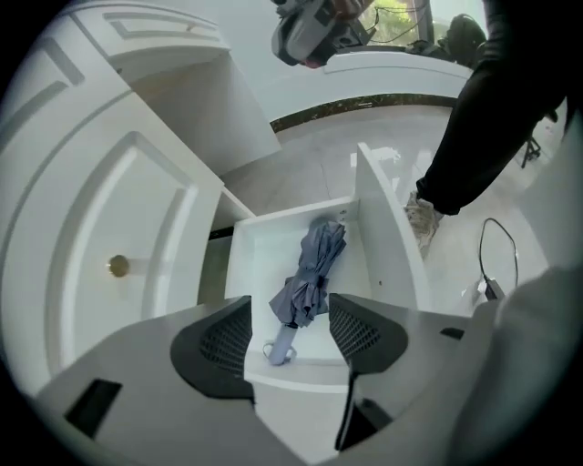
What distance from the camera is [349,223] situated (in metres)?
0.33

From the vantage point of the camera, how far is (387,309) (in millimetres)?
51

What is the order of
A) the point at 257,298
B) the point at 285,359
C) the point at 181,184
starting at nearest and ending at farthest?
the point at 181,184
the point at 285,359
the point at 257,298

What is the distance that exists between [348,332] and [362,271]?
25.5 centimetres

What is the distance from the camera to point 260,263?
37.9cm

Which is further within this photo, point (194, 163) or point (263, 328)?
point (263, 328)

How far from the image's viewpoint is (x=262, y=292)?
1.135 feet

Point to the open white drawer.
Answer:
[384,238]

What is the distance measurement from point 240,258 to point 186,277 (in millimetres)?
187

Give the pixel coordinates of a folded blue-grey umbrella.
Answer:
[314,265]

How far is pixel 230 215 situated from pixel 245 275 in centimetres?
16.5

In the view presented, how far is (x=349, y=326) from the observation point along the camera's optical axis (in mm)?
66

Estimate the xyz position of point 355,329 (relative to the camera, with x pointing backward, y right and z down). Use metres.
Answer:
(-0.061, 0.035, 0.052)

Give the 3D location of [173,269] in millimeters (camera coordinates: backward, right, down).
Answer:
(-139, -148, 48)

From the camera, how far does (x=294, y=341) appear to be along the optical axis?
0.28 meters

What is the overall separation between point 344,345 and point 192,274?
7.71 inches

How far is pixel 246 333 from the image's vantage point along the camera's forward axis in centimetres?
7.8

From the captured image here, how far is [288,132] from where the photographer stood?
3.036 feet

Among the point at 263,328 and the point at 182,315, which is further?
the point at 263,328
